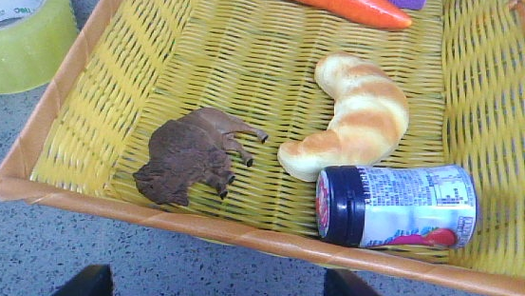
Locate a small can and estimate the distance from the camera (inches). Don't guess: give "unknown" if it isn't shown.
<398, 206>, 10 inches

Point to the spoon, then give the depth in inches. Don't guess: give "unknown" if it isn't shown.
unknown

